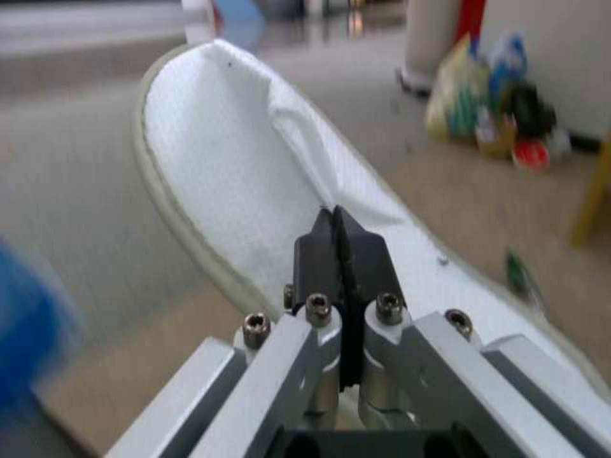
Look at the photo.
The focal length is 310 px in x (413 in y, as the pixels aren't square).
depth reading for the spot at pixel (97,360): 55.9 cm.
viewer distance to the spot at pixel (418,81): 182.1 cm.
which nearer the spot at pixel (167,373) vs the spot at pixel (398,175): The spot at pixel (167,373).
depth at the spot at pixel (553,251): 76.7 cm.
the spot at pixel (368,71) range from camera: 246.1 cm.
measured depth of the spot at pixel (528,242): 79.5 cm.
estimated 3D distance, the spot at pixel (368,71) to the spot at pixel (418,81): 72.3 cm.
